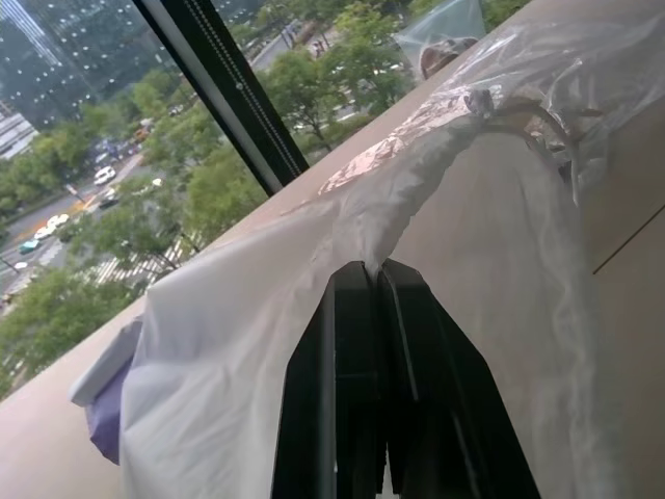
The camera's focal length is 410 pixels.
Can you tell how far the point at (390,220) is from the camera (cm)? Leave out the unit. 9.7
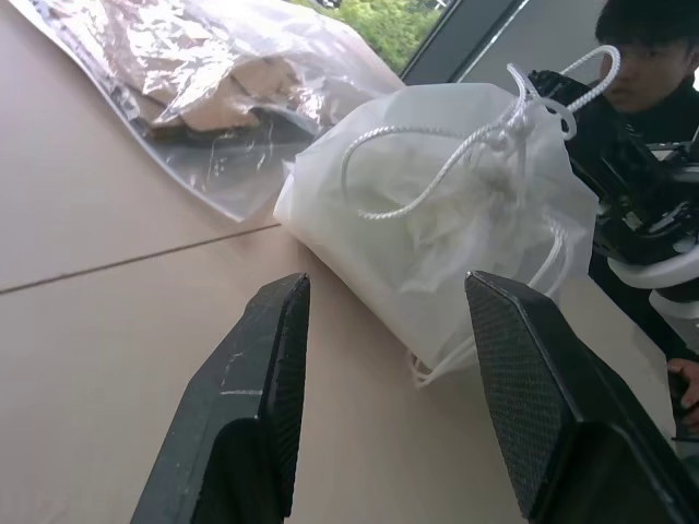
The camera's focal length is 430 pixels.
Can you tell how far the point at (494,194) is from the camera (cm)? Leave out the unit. 18.6
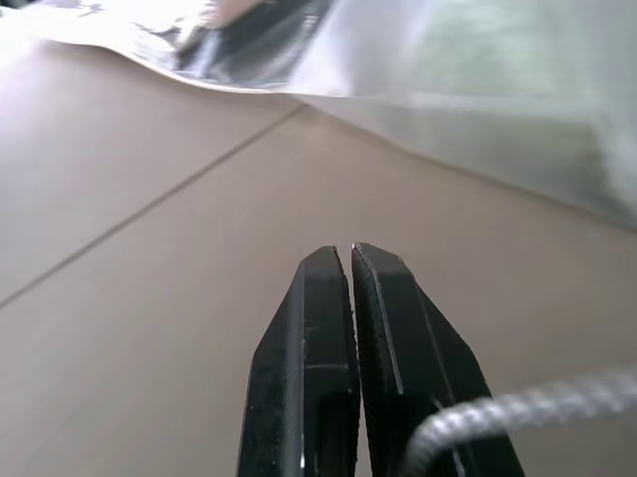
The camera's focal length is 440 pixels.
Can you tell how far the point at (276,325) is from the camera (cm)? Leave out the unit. 6.9
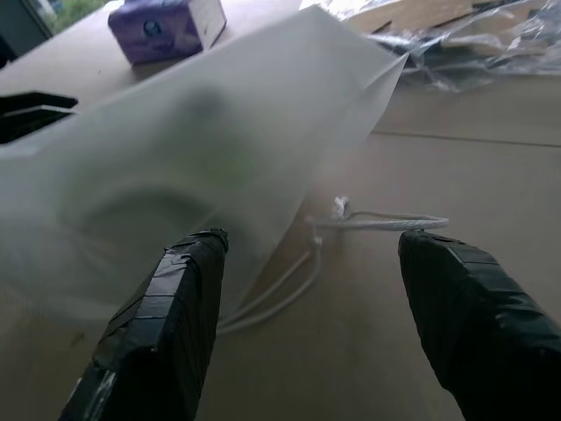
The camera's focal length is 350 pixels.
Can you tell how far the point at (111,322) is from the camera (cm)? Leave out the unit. 6.0
